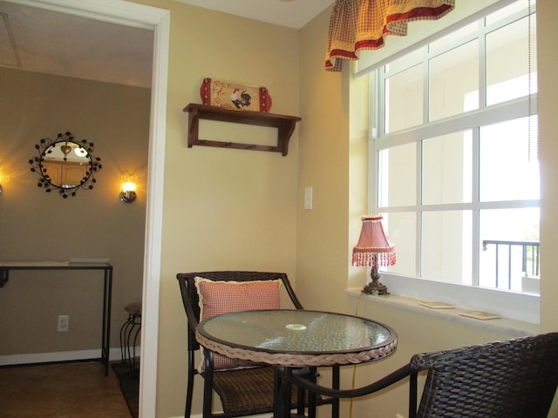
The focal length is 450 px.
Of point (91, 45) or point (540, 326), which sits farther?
point (91, 45)

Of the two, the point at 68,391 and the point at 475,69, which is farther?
the point at 68,391

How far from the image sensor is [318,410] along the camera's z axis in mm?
2396

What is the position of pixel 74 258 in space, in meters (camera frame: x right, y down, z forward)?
(-1.72, 0.42, 3.79)

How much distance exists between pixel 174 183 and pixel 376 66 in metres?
1.18

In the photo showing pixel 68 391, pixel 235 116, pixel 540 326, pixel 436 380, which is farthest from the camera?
pixel 68 391

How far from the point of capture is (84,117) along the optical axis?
3.87 metres

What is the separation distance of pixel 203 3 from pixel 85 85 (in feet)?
6.24

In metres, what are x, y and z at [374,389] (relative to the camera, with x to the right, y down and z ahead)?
(0.23, 0.43, 1.07)

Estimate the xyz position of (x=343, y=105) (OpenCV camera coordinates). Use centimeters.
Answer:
(33, -53, 229)

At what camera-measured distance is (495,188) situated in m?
1.63

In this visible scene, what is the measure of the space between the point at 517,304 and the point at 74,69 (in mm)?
3569

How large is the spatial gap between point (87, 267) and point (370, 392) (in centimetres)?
291

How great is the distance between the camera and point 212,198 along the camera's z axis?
251 cm

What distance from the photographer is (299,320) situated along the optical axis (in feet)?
5.74

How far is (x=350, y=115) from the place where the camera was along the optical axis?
223cm

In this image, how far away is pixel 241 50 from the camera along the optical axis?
103 inches

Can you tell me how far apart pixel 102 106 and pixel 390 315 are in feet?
10.3

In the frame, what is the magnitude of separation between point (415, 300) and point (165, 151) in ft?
4.77

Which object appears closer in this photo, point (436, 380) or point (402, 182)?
point (436, 380)

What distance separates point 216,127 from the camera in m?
2.53

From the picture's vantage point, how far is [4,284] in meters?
3.58

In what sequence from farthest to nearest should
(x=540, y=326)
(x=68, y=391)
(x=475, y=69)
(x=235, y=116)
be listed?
(x=68, y=391)
(x=235, y=116)
(x=475, y=69)
(x=540, y=326)
